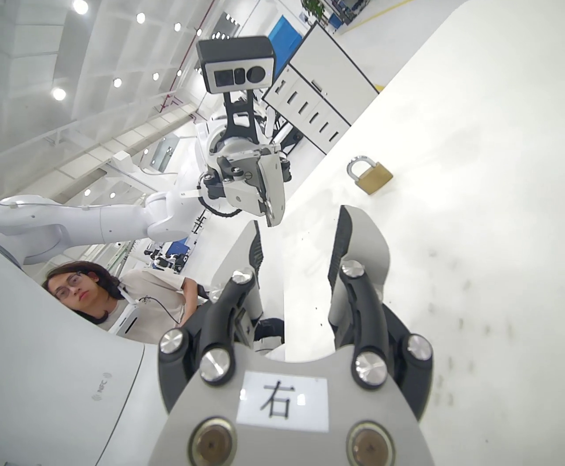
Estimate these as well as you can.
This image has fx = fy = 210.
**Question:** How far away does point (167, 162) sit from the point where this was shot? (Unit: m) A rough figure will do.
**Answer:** 5.2

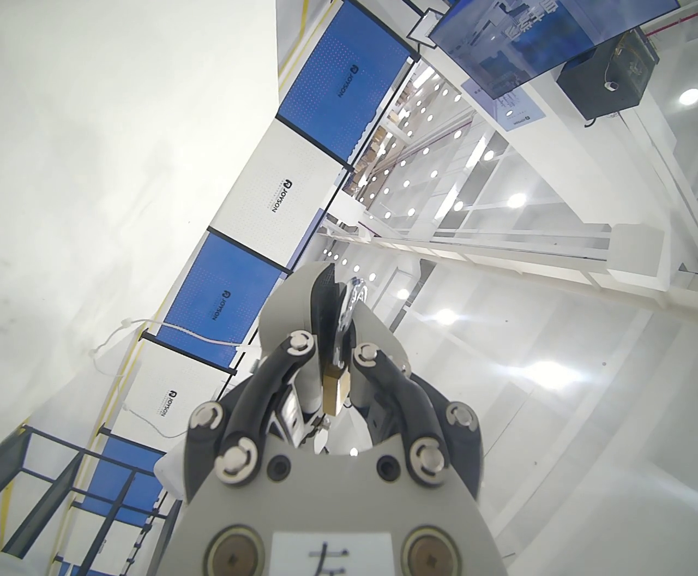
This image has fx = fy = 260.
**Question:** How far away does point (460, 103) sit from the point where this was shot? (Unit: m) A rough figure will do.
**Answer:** 4.5

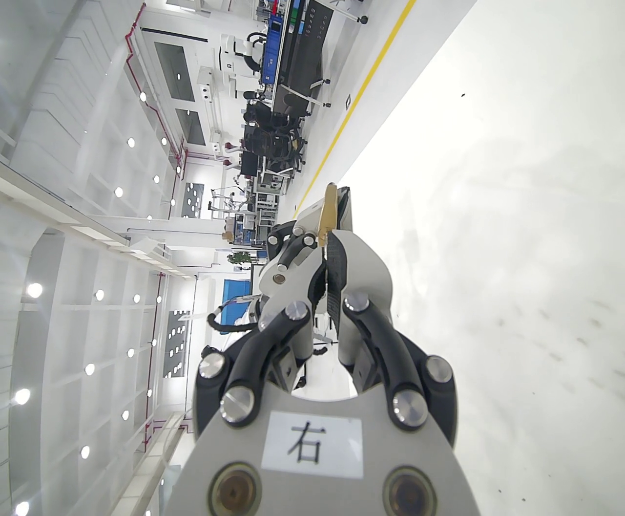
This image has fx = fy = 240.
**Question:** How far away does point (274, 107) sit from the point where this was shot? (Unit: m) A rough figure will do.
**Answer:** 3.3

